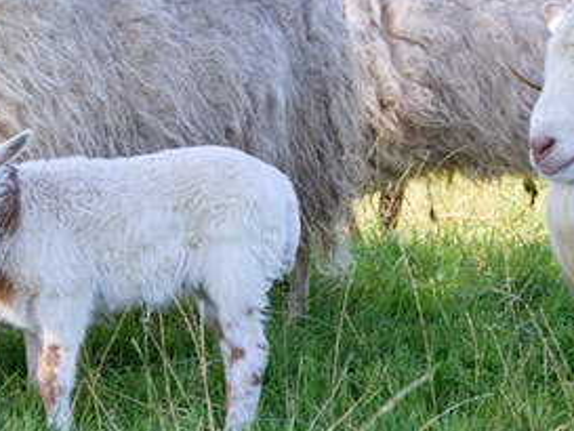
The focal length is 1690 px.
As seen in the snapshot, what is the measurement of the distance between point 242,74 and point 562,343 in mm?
1278

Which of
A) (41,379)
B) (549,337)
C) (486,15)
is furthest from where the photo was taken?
(486,15)

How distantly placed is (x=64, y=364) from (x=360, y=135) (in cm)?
202

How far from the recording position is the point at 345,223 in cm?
571

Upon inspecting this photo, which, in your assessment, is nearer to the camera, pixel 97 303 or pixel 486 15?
pixel 97 303

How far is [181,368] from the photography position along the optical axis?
14.6 feet

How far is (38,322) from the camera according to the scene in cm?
396

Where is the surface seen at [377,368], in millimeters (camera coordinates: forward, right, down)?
(4362, 232, 393)

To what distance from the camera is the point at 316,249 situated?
5.49 m

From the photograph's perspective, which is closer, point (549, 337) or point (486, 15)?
point (549, 337)

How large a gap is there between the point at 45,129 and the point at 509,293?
4.37ft

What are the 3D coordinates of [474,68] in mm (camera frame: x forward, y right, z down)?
(7031, 779, -613)

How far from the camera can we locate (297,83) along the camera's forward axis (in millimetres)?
5453

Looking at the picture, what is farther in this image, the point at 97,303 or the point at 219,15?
the point at 219,15

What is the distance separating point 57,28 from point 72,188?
0.83 meters

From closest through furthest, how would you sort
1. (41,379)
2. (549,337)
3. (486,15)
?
(41,379)
(549,337)
(486,15)

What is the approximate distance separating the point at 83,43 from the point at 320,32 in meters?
1.03

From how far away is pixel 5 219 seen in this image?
12.9 feet

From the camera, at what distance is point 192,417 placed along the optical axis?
3949mm

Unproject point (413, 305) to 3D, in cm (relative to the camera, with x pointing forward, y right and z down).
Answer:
(497, 37, 26)

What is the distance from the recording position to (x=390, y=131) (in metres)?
7.04

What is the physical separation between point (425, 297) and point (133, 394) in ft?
3.38

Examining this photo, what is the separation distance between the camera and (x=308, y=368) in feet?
14.4
